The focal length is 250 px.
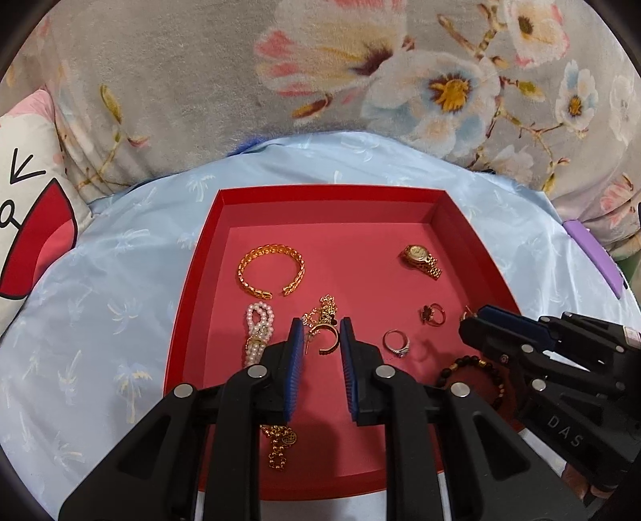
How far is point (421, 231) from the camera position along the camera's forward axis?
0.865ft

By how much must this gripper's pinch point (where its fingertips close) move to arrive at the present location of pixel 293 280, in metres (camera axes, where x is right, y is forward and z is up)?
(-0.023, 0.080, 0.018)

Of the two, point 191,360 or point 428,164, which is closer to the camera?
point 191,360

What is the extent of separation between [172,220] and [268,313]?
6.75 inches

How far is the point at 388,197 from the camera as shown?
0.245 metres

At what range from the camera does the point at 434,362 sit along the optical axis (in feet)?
0.545

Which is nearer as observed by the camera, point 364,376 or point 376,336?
point 364,376

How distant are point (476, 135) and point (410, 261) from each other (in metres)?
0.279

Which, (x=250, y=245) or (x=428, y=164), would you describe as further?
(x=428, y=164)

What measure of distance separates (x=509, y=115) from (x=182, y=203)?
20.07 inches

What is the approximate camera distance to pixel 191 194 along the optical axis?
27.5 centimetres

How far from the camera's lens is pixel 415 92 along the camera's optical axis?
256 mm

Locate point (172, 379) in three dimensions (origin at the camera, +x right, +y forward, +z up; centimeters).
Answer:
(-8.2, 10.7, -6.6)

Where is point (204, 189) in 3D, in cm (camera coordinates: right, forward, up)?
(-14.7, 28.1, 9.0)

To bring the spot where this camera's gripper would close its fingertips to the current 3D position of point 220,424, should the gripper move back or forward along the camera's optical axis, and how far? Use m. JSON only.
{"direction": "back", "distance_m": 0.083}

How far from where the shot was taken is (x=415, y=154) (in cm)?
30.5

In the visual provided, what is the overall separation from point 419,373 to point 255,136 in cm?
34.0

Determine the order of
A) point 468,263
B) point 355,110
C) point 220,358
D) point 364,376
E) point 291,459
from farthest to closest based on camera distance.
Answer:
point 355,110 → point 468,263 → point 220,358 → point 291,459 → point 364,376

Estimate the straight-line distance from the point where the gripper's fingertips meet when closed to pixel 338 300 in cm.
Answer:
7.2

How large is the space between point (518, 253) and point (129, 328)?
1.481ft

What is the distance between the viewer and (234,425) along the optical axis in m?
0.048

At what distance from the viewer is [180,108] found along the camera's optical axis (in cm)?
24.2

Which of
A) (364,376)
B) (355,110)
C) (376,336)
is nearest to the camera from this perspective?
(364,376)

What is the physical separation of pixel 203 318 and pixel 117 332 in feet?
0.337

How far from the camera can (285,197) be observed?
23.5 cm

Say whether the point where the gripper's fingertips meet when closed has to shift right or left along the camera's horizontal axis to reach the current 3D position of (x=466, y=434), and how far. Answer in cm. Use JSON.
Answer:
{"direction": "right", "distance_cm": 4.0}

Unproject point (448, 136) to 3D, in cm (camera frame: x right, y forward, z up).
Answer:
(20.0, 31.2, 19.4)
